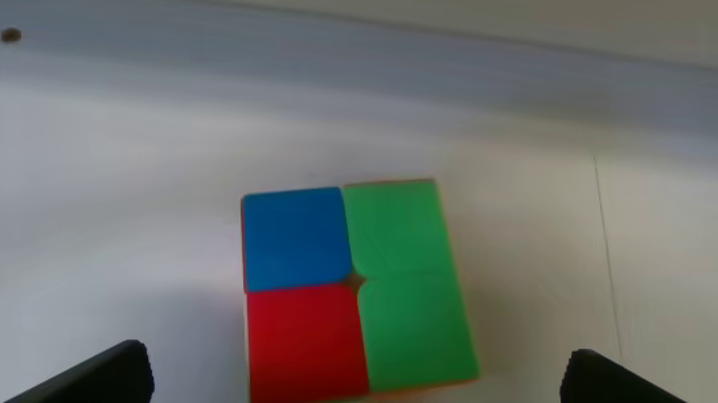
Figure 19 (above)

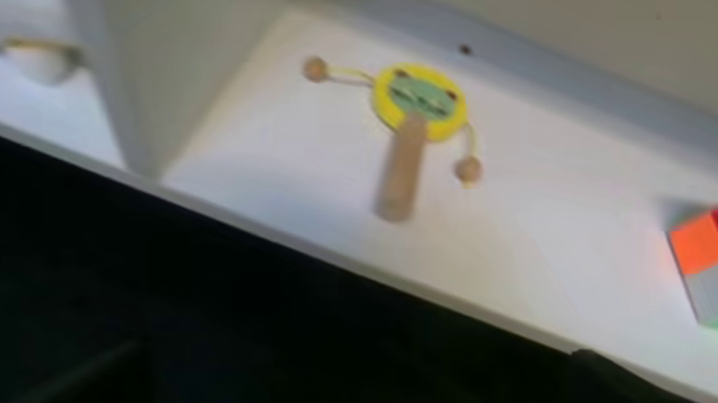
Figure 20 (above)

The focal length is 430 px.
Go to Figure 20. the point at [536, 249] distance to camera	21 cm
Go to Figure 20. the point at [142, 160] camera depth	17 cm
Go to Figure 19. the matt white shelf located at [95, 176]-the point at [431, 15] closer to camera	the matt white shelf located at [95, 176]
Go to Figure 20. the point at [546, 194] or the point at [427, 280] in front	the point at [427, 280]
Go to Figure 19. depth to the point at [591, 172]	19 cm
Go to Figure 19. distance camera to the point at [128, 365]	9 cm
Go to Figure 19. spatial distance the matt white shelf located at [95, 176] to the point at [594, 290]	20 cm
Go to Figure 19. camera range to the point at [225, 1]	21 cm
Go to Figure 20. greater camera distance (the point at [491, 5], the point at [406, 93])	the point at [491, 5]
